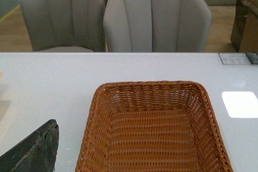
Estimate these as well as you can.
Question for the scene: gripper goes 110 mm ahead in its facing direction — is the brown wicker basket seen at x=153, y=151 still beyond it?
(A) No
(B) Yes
B
